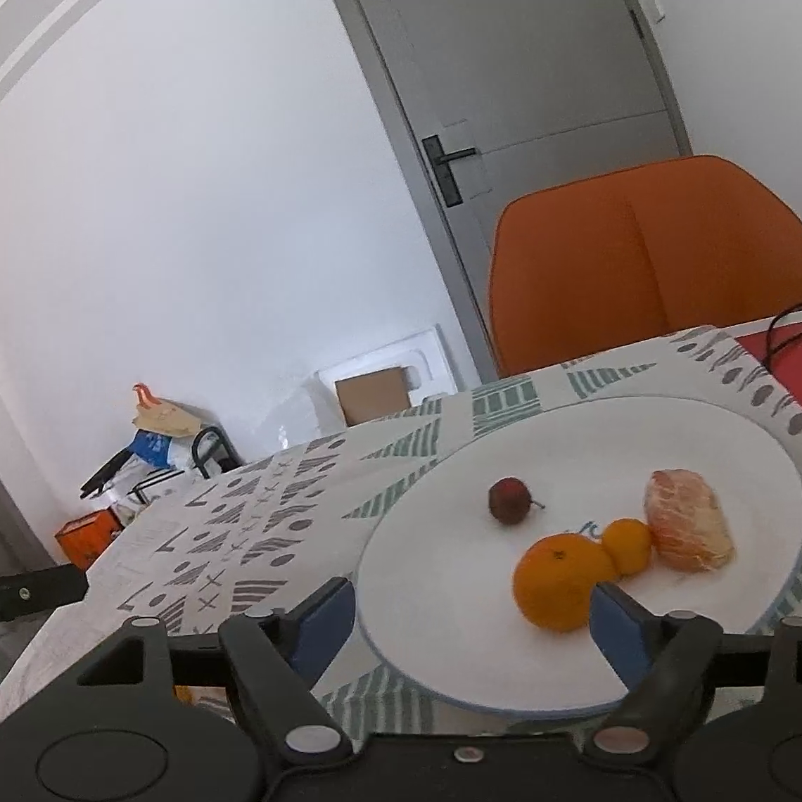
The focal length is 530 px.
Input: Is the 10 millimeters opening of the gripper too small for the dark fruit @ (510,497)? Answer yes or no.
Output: yes
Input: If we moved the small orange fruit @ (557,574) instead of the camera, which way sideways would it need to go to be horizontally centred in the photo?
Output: left
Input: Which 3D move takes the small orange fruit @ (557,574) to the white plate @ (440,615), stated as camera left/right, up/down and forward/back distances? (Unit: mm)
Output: 48 millimeters left; 27 millimeters down; 36 millimeters forward
